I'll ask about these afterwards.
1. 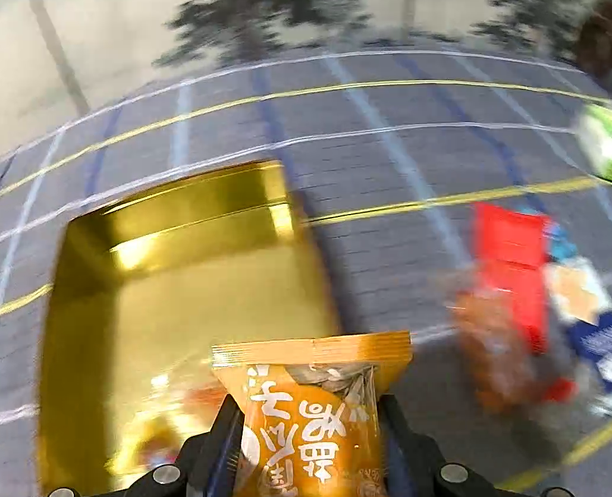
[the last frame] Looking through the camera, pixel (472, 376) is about 195 millimetres away.
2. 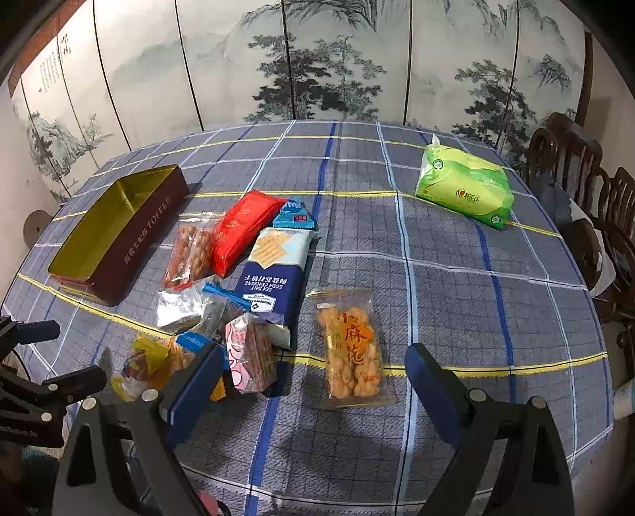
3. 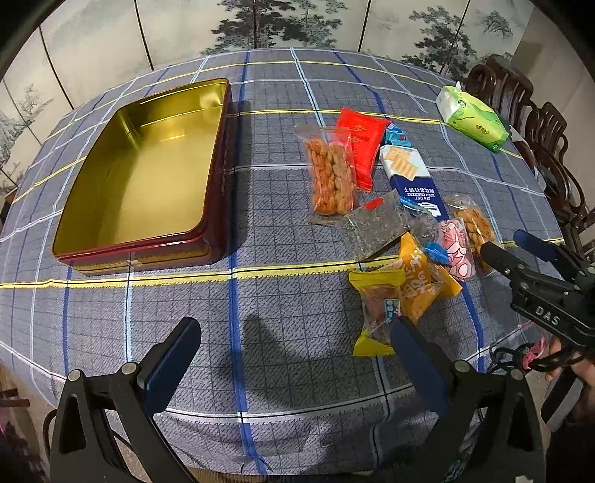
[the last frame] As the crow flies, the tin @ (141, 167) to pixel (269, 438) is 305 millimetres.
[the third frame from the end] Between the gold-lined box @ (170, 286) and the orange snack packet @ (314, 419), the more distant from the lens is the gold-lined box.
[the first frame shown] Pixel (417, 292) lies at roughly 237 millimetres from the camera.
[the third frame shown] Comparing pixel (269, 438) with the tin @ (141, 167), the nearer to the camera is pixel (269, 438).
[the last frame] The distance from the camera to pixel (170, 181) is 210 millimetres.
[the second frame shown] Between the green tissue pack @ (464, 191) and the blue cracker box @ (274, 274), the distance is 247 millimetres.
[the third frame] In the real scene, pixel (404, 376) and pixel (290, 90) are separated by 388 millimetres, point to point.
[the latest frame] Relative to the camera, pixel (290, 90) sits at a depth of 289 millimetres.
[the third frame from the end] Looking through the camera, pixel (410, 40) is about 987 millimetres away.
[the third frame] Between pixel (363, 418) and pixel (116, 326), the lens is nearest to pixel (363, 418).
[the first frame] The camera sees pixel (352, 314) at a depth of 230 millimetres.
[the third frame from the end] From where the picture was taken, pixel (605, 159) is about 298 millimetres away.
